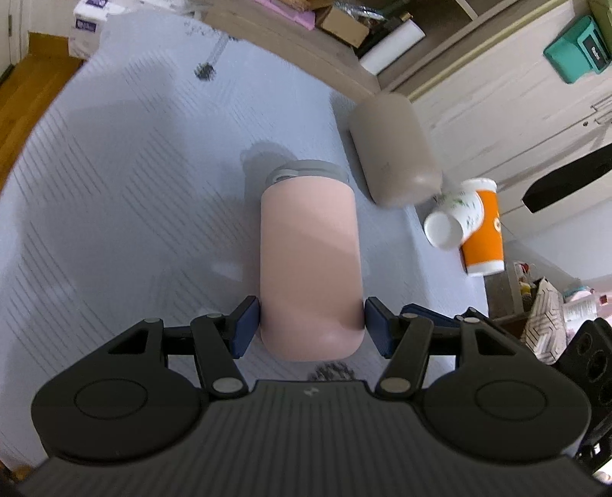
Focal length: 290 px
Check whether the distance from the camera to pixel (490, 249) is below 0.88 m.

Yes

Locate a white paper cup with one point.

(454, 218)

Give the pixel coordinates of the pale blue table cover.

(134, 190)

